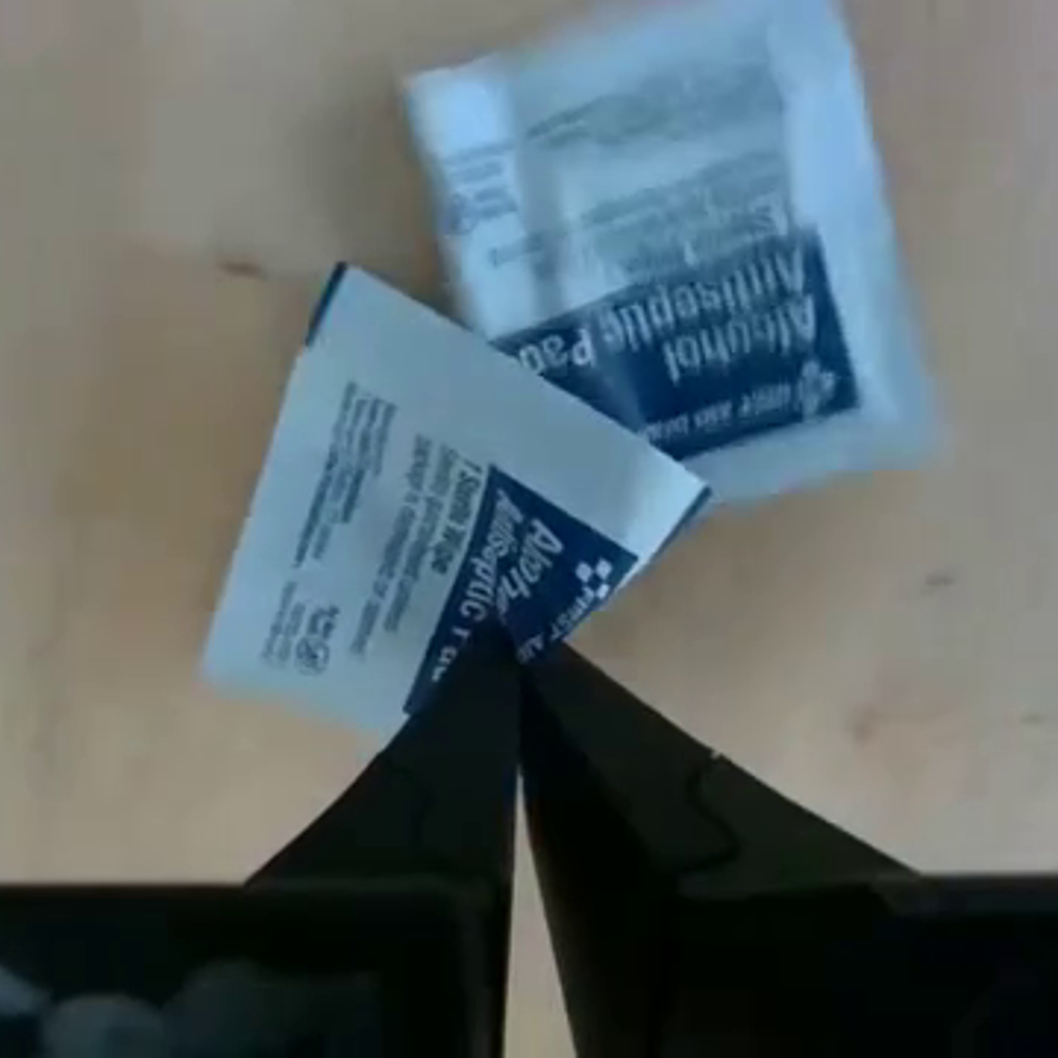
### Tell me how wide the white printed sachet at column 459, row 512 is.
38 mm

### What depth would a depth sensor at the camera report for the white printed sachet at column 459, row 512?
103 mm

